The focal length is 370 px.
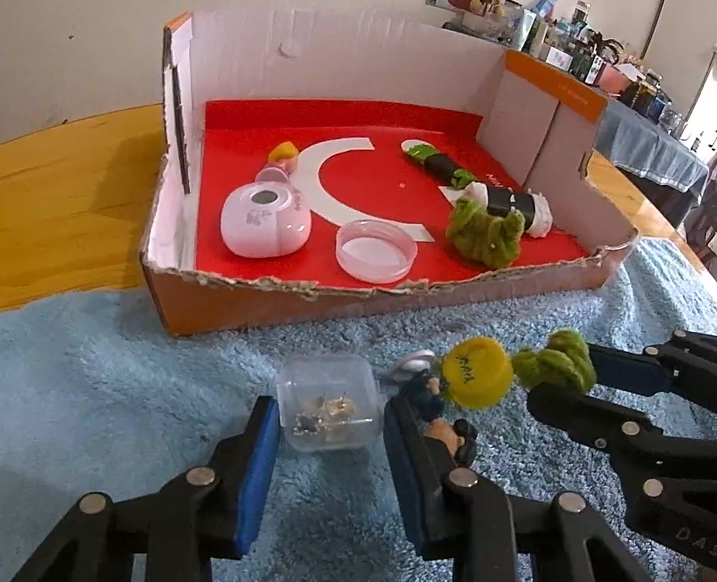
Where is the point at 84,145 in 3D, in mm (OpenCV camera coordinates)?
(-260, -146, 267)

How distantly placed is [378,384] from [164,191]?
13.1 cm

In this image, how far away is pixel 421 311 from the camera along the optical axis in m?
0.190

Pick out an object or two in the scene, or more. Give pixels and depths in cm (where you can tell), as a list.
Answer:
- clear plastic jar (330, 407)
- cardboard box (271, 305): 14.5 cm
- blue towel (57, 378): 12.5 cm

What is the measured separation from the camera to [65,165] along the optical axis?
0.797 ft

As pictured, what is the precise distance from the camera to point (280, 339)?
0.540 ft

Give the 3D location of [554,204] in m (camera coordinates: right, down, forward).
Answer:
(0.164, -0.074, 0.275)

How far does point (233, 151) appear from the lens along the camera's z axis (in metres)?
0.264

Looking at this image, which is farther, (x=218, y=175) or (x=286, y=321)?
(x=218, y=175)

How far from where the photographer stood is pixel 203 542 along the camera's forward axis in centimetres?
5.7

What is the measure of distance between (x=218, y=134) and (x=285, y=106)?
0.061 meters

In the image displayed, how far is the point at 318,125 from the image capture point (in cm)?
30.4

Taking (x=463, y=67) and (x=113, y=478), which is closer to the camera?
(x=113, y=478)

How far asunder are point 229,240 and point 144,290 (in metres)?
0.052

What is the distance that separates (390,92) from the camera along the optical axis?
30.2 centimetres

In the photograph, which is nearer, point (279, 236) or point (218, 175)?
point (279, 236)

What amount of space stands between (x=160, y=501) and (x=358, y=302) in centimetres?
10.4

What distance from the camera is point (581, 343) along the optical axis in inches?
5.43
